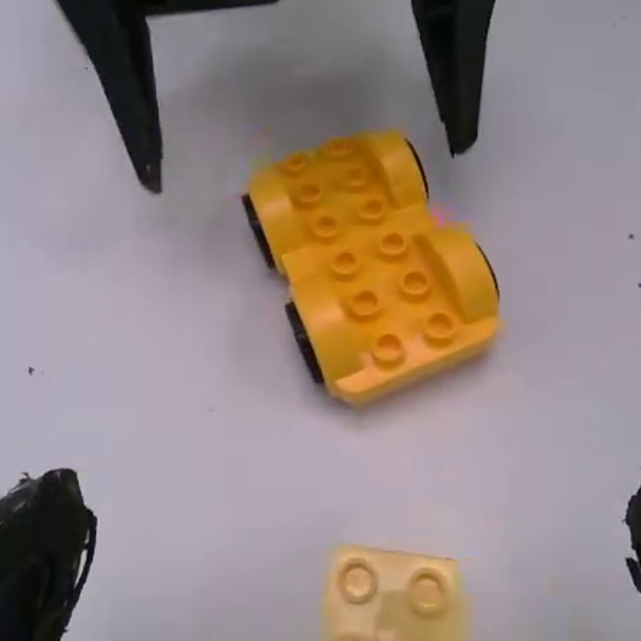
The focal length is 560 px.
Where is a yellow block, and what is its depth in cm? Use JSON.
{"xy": [383, 594], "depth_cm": 12.9}
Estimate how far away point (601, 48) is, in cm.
25.1
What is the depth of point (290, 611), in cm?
14.6
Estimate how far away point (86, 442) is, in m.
0.174
